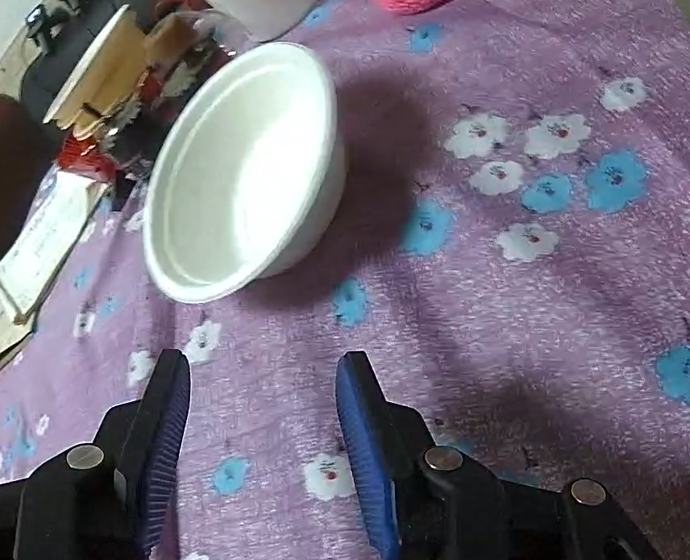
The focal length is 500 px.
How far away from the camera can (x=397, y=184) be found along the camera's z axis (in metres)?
0.208

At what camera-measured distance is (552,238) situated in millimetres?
157

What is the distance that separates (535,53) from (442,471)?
0.184 metres

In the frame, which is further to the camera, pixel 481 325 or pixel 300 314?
pixel 300 314

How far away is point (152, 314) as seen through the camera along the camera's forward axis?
27.2cm

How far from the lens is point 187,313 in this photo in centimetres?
25.3

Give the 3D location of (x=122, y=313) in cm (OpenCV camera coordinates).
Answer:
(-14.2, 2.3, 29.8)

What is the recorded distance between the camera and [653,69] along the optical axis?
6.06 inches

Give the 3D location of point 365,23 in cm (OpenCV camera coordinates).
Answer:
(1.8, -15.9, 28.4)

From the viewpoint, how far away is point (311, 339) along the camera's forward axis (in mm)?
199

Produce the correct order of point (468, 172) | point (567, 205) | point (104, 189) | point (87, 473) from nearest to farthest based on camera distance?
point (87, 473) → point (567, 205) → point (468, 172) → point (104, 189)

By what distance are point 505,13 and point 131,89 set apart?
330 millimetres

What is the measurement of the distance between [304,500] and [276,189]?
0.151 m

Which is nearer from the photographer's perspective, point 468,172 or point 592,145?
point 592,145

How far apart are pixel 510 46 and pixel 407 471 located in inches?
7.68

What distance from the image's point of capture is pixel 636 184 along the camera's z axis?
14.5 cm

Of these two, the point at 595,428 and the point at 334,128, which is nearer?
the point at 595,428

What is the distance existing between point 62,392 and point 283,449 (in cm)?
21.6

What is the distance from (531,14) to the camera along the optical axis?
0.663ft

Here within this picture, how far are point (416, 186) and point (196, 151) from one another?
0.412ft

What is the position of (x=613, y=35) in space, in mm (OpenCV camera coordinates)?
(118, -98, 170)

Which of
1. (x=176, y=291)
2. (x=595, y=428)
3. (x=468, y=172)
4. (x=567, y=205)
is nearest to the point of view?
(x=595, y=428)

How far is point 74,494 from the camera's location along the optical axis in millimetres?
66
